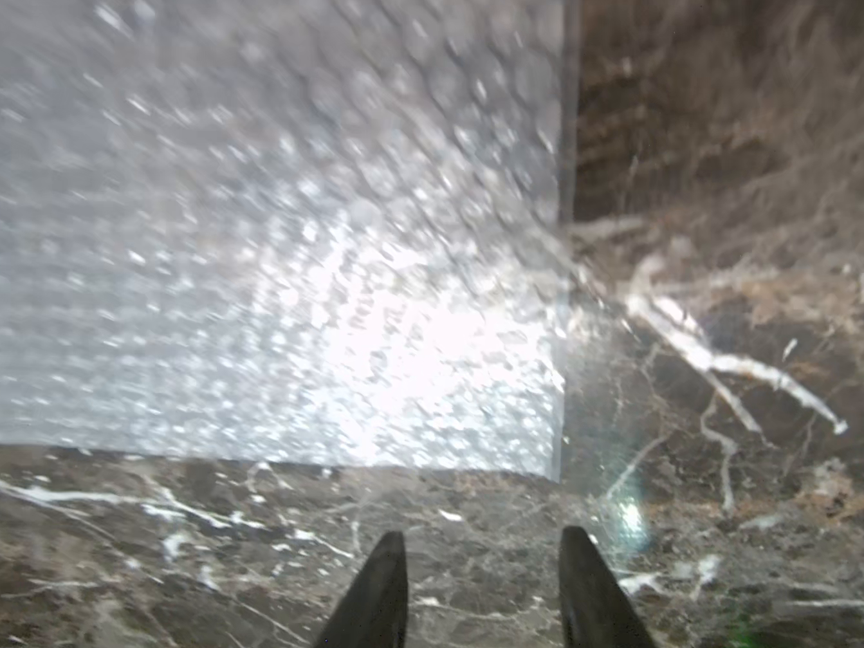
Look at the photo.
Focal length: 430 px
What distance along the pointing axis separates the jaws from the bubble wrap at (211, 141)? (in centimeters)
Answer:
6.5 centimeters or so.
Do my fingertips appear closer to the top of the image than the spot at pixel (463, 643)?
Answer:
Yes.
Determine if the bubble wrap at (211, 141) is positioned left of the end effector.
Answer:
Yes
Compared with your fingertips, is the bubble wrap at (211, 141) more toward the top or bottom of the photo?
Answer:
The bubble wrap at (211, 141) is closer to the top edge than the fingertips.
